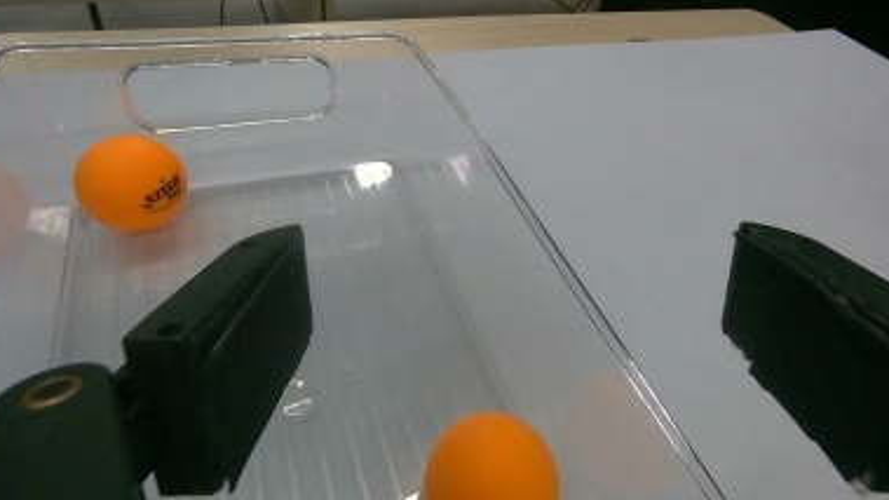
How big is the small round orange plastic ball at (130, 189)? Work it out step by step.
Actual size ≈ 4.0 cm
Opposite edges: (130, 134), (130, 231)
Size in pixels = 231 − 134 = 97 px
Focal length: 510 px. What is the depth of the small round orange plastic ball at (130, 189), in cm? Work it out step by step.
Distance = focal length × actual size ÷ size in pixels = 510 × 4.0 ÷ 97 = 21.0 cm
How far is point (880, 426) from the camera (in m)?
0.063
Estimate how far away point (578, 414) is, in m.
0.198
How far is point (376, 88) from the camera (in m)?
0.255
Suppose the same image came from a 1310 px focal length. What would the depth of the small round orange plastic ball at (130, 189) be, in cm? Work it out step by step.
Distance = focal length × actual size ÷ size in pixels = 1310 × 4.0 ÷ 97 = 54.0 cm
